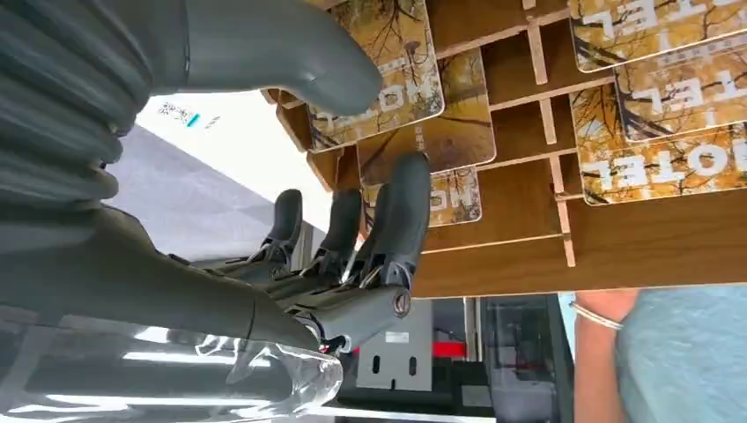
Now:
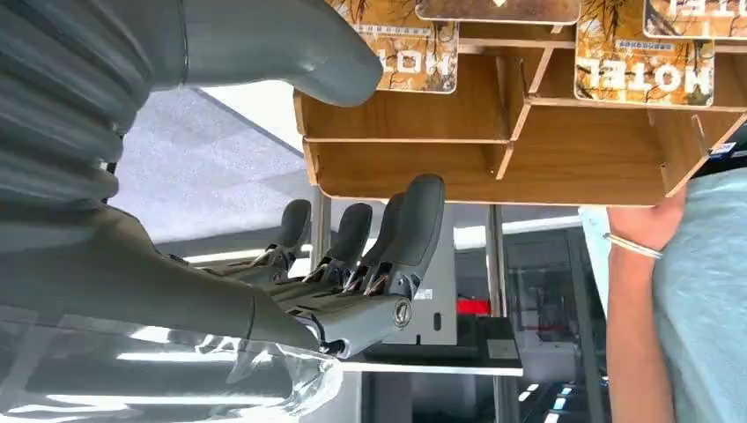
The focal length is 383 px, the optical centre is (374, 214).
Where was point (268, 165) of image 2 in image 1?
[250, 196]
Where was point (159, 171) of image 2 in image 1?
[140, 196]
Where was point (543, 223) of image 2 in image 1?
hidden
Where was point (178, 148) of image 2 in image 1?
[161, 175]
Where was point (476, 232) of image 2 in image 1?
hidden
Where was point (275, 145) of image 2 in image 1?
hidden
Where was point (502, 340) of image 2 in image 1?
[476, 386]
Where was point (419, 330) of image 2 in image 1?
[395, 375]
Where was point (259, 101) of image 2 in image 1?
[245, 169]
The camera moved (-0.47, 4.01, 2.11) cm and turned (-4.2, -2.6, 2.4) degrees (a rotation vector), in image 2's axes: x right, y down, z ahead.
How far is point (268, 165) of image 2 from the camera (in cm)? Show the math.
Match in image 1: (250, 196)
Lens distortion: small
Without the rotation = (250, 196) rotated by (4.2, 2.6, -2.4) degrees = (267, 173)
Parallax in y = 173 - 165 = 8 px, too small to triangulate
Depth ≈ 228.3 cm
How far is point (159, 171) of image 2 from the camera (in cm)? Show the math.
Match in image 1: (140, 196)
Lens distortion: small
Without the rotation = (140, 196) rotated by (4.2, 2.6, -2.4) degrees = (161, 178)
Parallax in y = 178 - 171 = 7 px, too small to triangulate
Depth ≈ 238.7 cm
